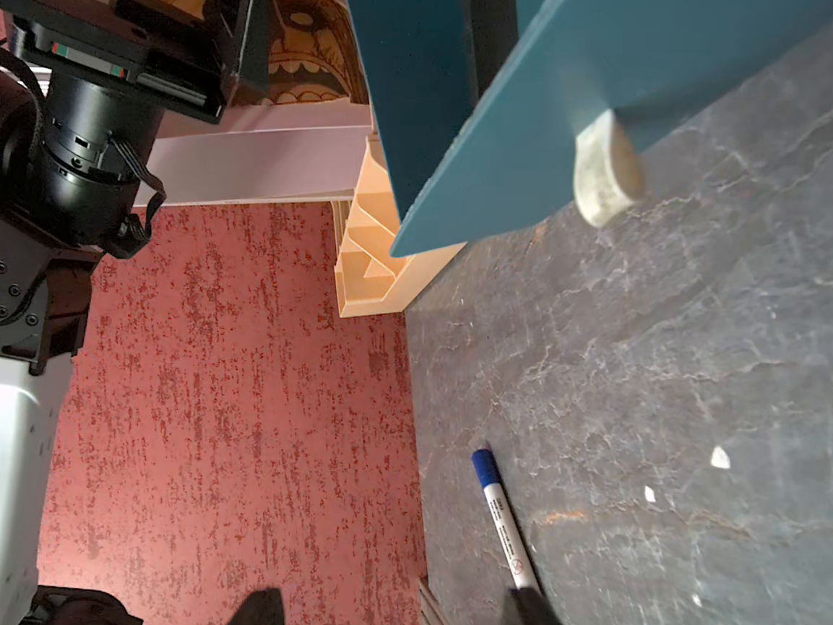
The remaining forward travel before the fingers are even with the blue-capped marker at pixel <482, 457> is 0.271 m.
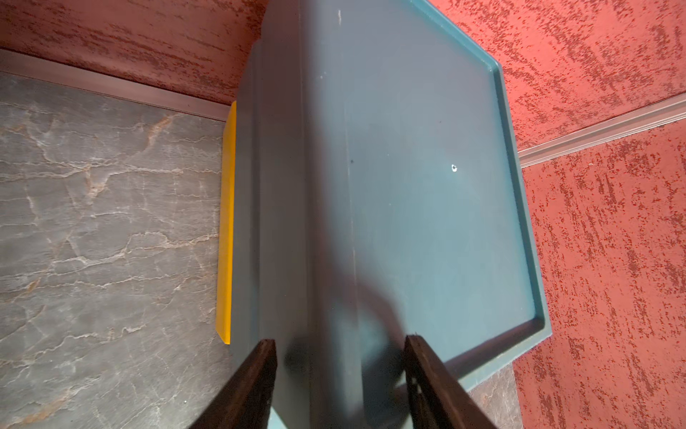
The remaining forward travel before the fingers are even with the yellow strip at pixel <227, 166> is 0.168 m.
